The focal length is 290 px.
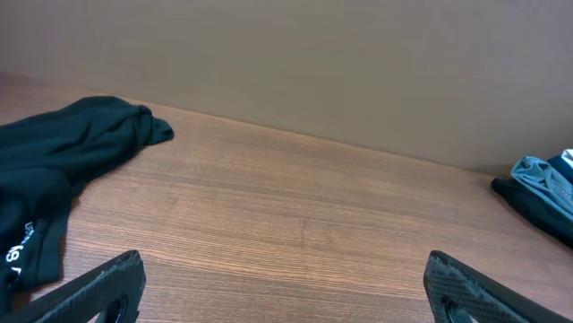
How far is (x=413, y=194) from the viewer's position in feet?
1.73

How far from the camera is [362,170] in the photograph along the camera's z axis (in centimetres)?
55.6

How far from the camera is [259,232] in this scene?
352 mm

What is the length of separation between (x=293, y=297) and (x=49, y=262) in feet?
0.73

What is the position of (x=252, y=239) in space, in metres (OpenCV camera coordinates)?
(-0.041, 0.090, 0.339)

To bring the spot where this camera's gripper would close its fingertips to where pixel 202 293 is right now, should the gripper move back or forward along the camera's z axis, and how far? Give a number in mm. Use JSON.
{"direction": "forward", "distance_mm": 171}

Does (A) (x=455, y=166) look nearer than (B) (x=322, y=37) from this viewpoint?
No

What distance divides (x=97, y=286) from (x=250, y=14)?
1.705ft

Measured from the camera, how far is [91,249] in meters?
0.28

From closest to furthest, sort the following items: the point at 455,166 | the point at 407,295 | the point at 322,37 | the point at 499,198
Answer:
the point at 407,295, the point at 322,37, the point at 499,198, the point at 455,166

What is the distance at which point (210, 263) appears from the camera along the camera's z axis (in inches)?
11.70

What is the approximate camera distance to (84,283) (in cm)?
7.0

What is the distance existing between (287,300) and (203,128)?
36.5 centimetres

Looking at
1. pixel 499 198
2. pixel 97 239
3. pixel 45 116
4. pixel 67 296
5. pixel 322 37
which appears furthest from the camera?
pixel 499 198

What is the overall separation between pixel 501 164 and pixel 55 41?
0.98m

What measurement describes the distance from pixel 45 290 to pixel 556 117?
908mm

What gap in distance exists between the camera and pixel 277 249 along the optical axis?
0.34 m

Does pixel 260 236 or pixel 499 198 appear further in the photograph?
pixel 499 198

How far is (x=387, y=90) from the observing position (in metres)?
0.59

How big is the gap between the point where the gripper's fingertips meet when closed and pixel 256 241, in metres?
0.25

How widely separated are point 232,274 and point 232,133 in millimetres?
318

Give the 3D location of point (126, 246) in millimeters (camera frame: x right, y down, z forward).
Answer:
(-160, 84, 289)

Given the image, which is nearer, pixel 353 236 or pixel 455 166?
pixel 353 236

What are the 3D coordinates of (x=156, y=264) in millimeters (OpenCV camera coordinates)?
(-127, 99, 281)

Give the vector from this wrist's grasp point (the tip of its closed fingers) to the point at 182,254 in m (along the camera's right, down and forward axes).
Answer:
(-0.106, 0.061, 0.202)

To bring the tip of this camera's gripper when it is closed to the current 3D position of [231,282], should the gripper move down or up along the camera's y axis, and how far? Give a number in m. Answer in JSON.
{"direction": "down", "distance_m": 0.084}

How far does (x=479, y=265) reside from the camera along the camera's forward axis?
1.313 feet
